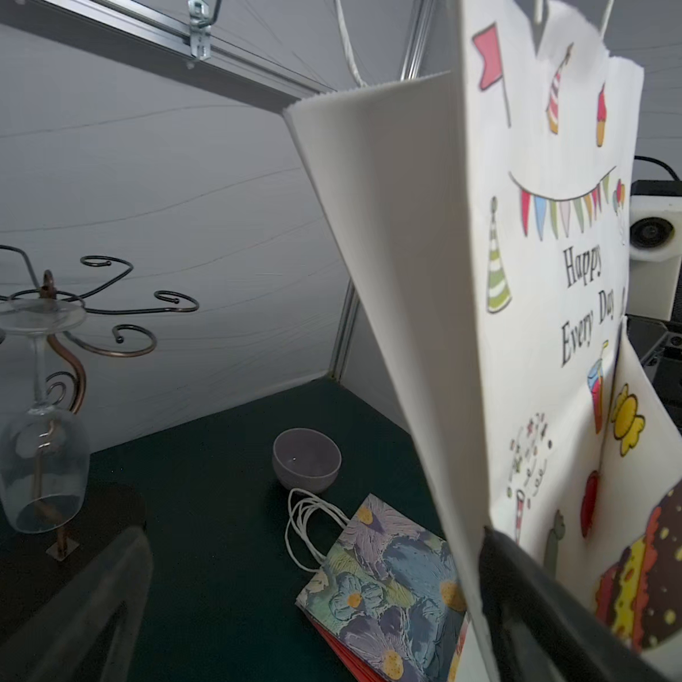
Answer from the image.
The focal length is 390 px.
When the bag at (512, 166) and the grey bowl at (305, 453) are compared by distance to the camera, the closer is the bag.
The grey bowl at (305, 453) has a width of 4.4 in.
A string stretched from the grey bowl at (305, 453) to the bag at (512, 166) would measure 24.4 in.
